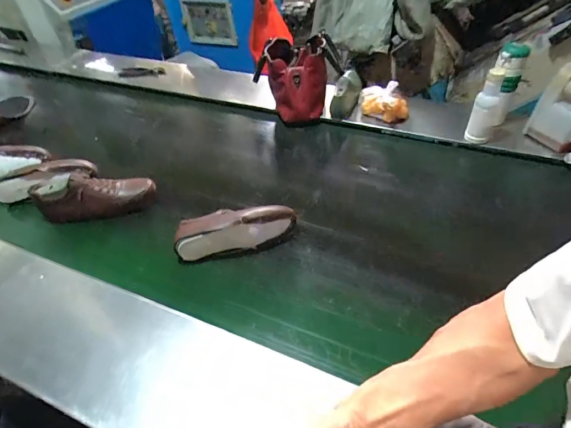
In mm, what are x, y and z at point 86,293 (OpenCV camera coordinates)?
(-408, 164, 770)

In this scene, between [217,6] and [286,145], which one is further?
[217,6]

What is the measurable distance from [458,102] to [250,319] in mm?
985

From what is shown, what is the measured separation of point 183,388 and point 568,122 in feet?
3.621

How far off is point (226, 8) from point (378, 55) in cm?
125.9

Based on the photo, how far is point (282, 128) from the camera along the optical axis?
111.5 cm

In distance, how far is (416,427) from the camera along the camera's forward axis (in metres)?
0.347

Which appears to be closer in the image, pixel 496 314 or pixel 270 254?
pixel 496 314

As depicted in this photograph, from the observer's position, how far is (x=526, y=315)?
0.346m

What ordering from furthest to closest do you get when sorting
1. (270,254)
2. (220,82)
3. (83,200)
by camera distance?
(220,82) > (83,200) > (270,254)

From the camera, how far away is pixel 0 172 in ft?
3.555

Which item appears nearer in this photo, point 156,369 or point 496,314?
point 496,314

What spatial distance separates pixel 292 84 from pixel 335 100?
14.1 centimetres

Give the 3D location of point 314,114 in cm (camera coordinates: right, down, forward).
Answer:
(9.2, -31.2, 115.8)

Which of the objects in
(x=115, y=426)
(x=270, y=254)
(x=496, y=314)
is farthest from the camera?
(x=270, y=254)

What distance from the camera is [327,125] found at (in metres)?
1.134

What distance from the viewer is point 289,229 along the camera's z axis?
33.47 inches

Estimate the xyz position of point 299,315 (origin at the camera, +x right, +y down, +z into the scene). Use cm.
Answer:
(2.7, 20.0, 72.9)

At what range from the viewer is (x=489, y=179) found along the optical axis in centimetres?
102.1

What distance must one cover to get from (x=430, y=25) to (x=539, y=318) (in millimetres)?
1238

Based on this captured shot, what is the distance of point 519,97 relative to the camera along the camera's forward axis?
45.23 inches

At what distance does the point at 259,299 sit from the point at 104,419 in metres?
0.326

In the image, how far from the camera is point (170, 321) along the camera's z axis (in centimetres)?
70.5
